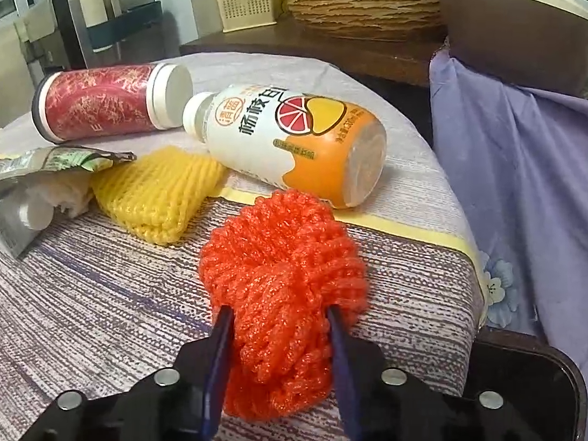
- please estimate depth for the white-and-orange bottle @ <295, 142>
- Approx. 16.3 cm.
